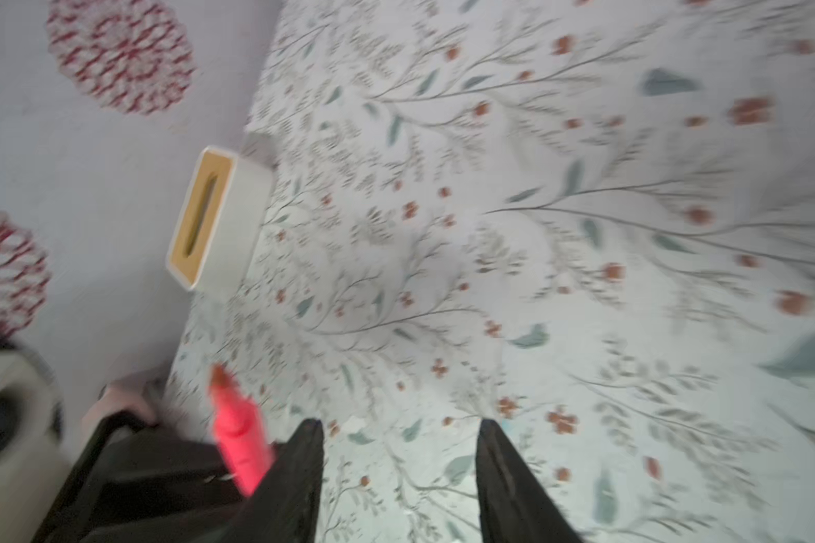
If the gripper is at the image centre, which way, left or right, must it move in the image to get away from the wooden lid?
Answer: Right
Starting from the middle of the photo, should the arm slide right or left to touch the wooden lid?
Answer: Left
